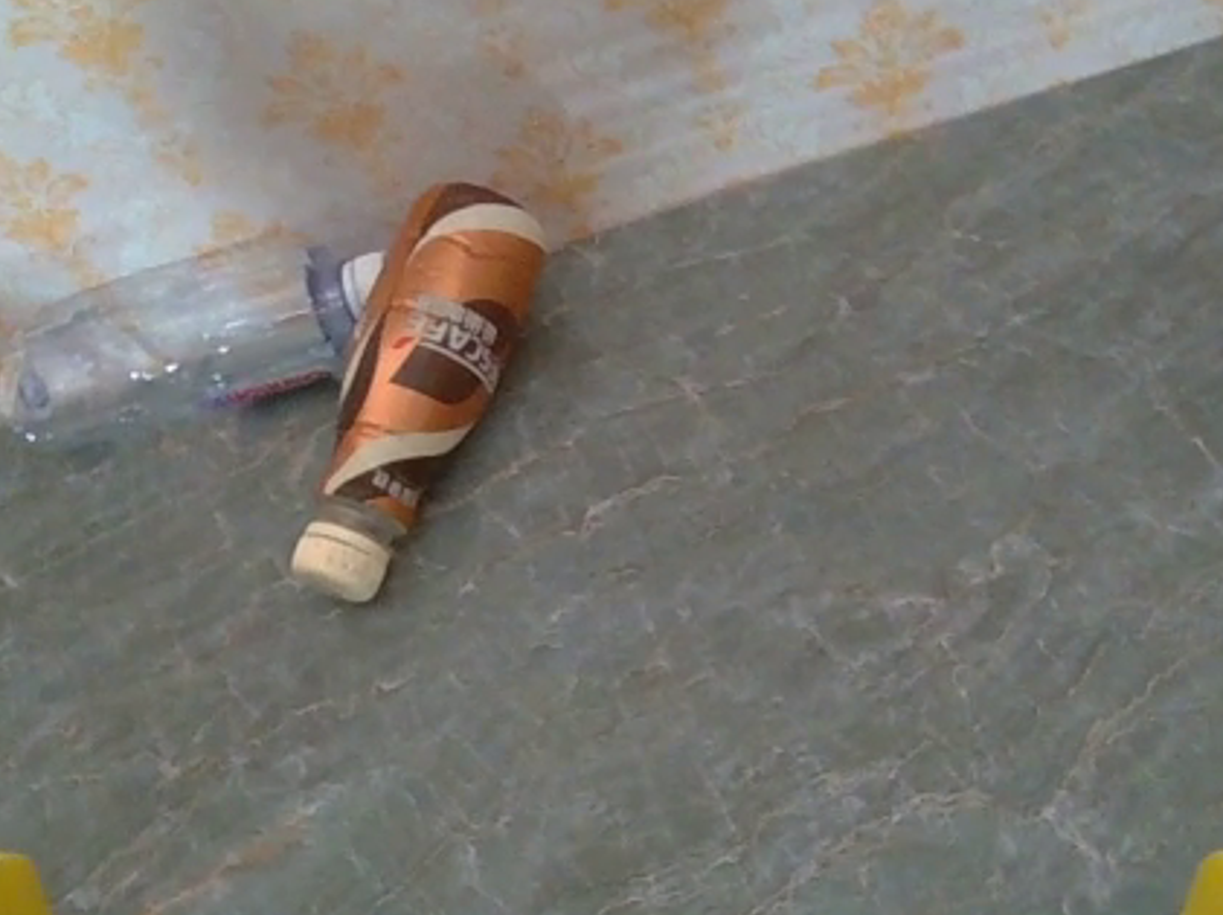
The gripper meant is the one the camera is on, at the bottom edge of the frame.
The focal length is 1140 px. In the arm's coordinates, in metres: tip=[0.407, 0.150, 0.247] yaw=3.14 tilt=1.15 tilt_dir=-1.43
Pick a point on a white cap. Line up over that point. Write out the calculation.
White cap: pixel (344, 562)
Where the gripper would land: below the picture
Offset right in the picture: about -0.161 m
Offset up in the picture: about 0.196 m
Picture right, in the arm's axes = (cos(yaw), sin(yaw)) = (cos(3.14), sin(3.14)) = (-1.000, 0.002)
Picture up, in the arm's axes = (-sin(yaw), cos(yaw)) = (-0.002, -1.000)
Move = offset right * picture right + offset up * picture up = -0.161 * (-1.000, 0.002) + 0.196 * (-0.002, -1.000) = (0.161, -0.196) m
Goal = tip + move = (0.407, 0.150) + (0.161, -0.196) = (0.568, -0.046) m
Length of the move = sqrt(0.161^2 + (-0.196)^2) = 0.254 m
Lined up before moving (within 0.02 m)? 0.254 >= 0.02, so no
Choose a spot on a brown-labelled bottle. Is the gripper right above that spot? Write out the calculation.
Brown-labelled bottle: pixel (440, 320)
Where the gripper would land: below the picture
Offset right in the picture: about -0.120 m
Offset up in the picture: about 0.277 m
Picture right, in the arm's axes = (cos(yaw), sin(yaw)) = (cos(3.14), sin(3.14)) = (-1.000, 0.002)
Picture up, in the arm's axes = (-sin(yaw), cos(yaw)) = (-0.002, -1.000)
Move = offset right * picture right + offset up * picture up = -0.120 * (-1.000, 0.002) + 0.277 * (-0.002, -1.000) = (0.119, -0.277) m
Goal = tip + move = (0.407, 0.150) + (0.119, -0.277) = (0.526, -0.127) m
Length of the move = sqrt(0.119^2 + (-0.277)^2) = 0.301 m
Lined up (within 0.02 m)? 0.301 >= 0.02, so no
